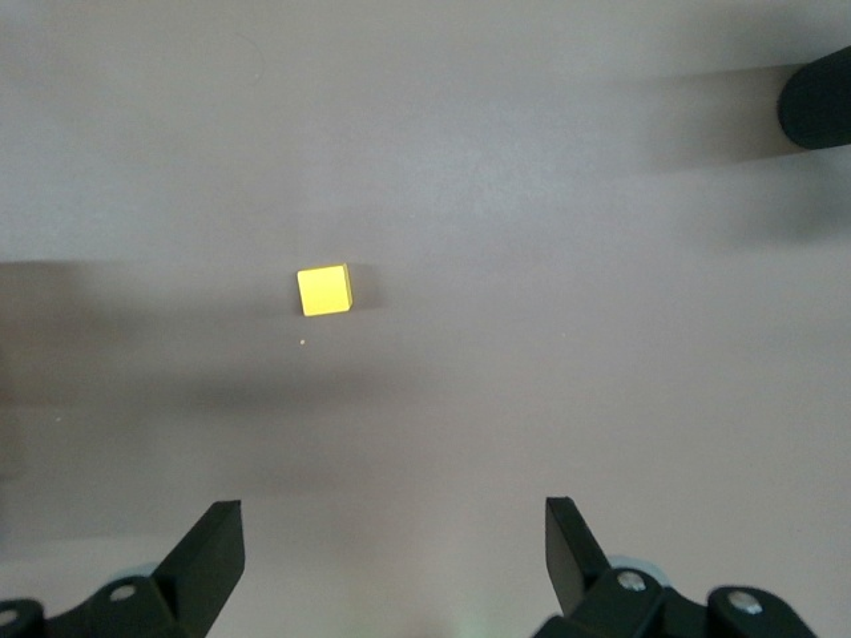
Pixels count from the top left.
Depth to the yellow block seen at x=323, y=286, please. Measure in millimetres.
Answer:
about 550 mm
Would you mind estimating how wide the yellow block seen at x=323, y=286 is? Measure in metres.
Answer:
about 0.053 m
